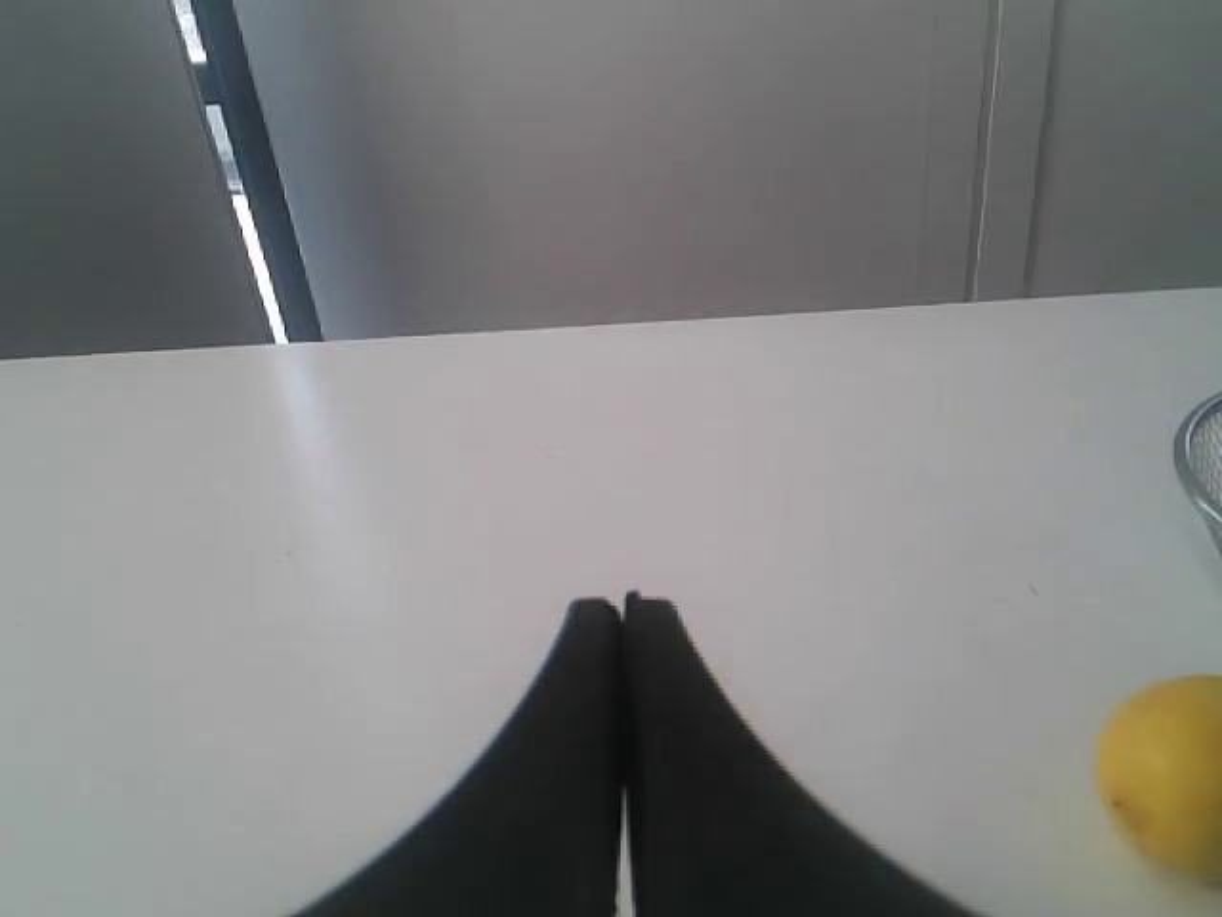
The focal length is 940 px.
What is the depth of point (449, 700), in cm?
38.2
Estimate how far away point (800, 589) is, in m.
0.428
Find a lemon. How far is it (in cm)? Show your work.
Location: (1159, 746)
Edges: (1158, 684), (1158, 860)
Size in pixels = 860 - 684 = 176 px
Actual size ≈ 5.0 cm
Depth = focal length × actual size / size in pixels = 940 × 5.0 / 176 = 26.7 cm
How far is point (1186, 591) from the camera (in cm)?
40.5
